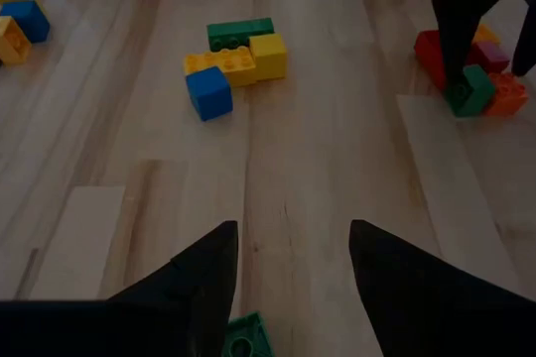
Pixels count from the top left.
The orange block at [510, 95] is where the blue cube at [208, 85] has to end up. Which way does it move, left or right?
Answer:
right
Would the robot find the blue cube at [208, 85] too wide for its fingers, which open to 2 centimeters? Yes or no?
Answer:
yes
